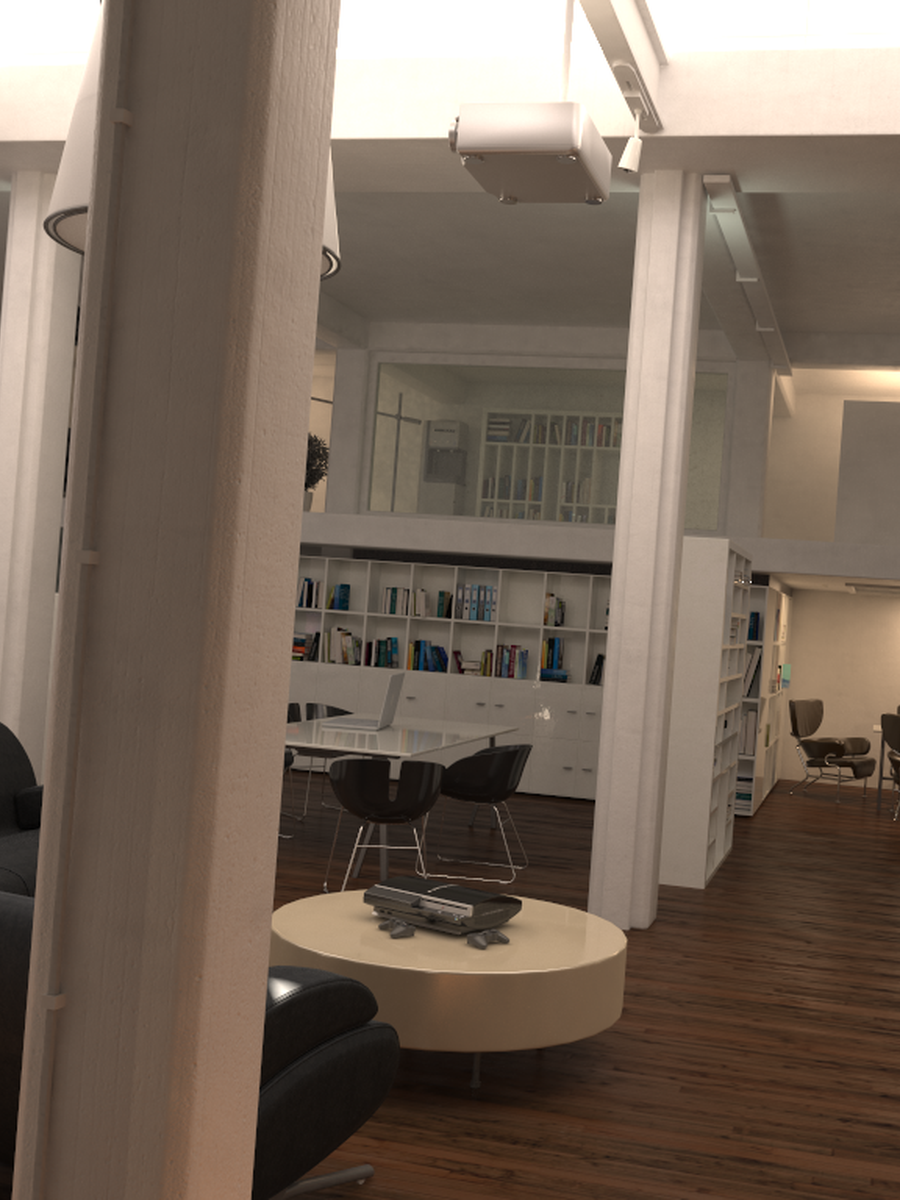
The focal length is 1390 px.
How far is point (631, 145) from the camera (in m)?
7.980
